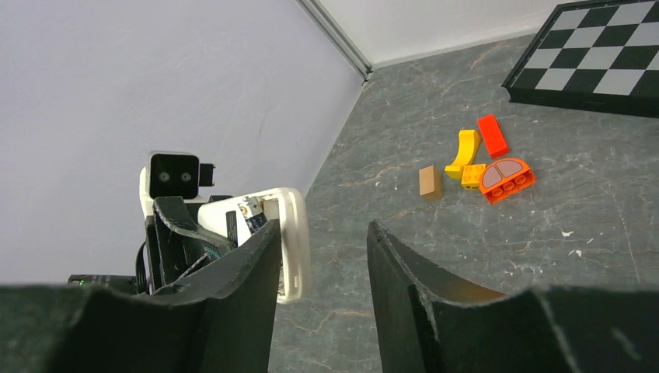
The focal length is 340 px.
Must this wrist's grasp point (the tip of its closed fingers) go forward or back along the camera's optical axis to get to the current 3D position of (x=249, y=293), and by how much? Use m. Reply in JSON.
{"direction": "back", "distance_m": 0.078}

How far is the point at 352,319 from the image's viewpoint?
513 mm

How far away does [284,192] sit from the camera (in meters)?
0.154

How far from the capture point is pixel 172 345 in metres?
0.044

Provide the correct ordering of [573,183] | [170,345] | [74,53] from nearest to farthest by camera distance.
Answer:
[170,345], [573,183], [74,53]

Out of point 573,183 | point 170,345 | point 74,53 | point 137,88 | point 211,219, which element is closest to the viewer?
point 170,345

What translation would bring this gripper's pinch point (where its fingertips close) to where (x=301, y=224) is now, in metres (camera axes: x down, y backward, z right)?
(0.000, -0.003, -0.010)

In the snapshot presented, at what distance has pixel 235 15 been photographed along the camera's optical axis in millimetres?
696

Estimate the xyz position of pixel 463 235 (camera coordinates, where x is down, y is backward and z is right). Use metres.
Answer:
(0.067, -0.463, 0.187)

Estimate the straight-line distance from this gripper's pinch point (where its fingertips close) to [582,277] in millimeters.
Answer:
345

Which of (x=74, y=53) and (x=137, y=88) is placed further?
(x=137, y=88)

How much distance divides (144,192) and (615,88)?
1.707 feet

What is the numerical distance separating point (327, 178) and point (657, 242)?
0.533 meters

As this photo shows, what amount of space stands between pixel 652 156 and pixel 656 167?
0.015m

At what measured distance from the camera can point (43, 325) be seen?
1.24 inches

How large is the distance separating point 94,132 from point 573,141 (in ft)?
2.395

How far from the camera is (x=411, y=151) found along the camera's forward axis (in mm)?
613

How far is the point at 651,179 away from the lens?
0.355 metres

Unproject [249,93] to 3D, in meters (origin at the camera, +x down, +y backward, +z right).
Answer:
(-0.206, -0.735, -0.171)

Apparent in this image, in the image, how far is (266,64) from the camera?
75.1cm

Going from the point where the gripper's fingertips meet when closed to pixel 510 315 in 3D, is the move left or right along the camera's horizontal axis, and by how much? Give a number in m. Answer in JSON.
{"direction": "right", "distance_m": 0.021}

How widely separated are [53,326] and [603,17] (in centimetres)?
62.7

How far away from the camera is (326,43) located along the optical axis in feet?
2.771

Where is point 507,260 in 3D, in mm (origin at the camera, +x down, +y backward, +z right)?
(89, -409, 219)

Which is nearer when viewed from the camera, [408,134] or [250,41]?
[408,134]

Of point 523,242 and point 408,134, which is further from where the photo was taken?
point 408,134

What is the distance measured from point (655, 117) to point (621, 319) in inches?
19.61
